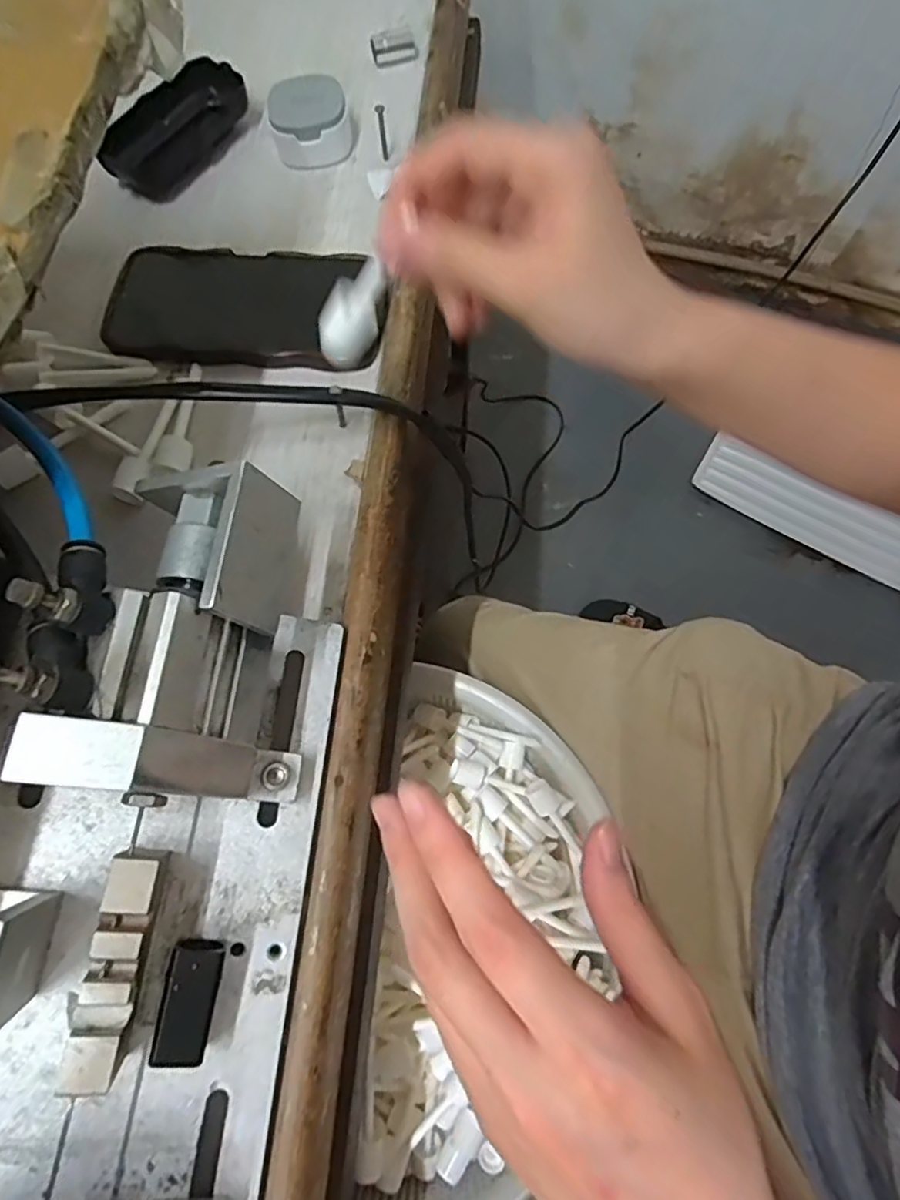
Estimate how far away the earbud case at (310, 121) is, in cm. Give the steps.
Edge pixels: (310, 74), (310, 170)
True span across the view ≈ 6.6 cm
Span in the image = 170 - 74 = 96 px
Focal length ≈ 610 px
Distance = focal length * true span / span in the image = 610 * 6.6 / 96 = 41.9 cm
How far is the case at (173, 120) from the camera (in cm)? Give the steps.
Edge pixels: (119, 183), (237, 72)
True span across the view ≈ 11.3 cm
Span in the image = sqrt((237 - 119)^2 + (183 - 72)^2) = 162 px
Distance = focal length * true span / span in the image = 610 * 11.3 / 162 = 42.5 cm
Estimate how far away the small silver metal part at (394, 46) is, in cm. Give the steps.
Edge pixels: (371, 54), (415, 41)
True span across the view ≈ 3.4 cm
Span in the image = sqrt((415 - 371)^2 + (54 - 41)^2) = 46 px
Distance = focal length * true span / span in the image = 610 * 3.4 / 46 = 45.1 cm
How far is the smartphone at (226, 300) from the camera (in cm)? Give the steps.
Edge pixels: (107, 302), (384, 314)
True span across the view ≈ 17.0 cm
Span in the image = sqrt((384 - 107)^2 + (314 - 302)^2) = 277 px
Distance = focal length * true span / span in the image = 610 * 17.0 / 277 = 37.4 cm
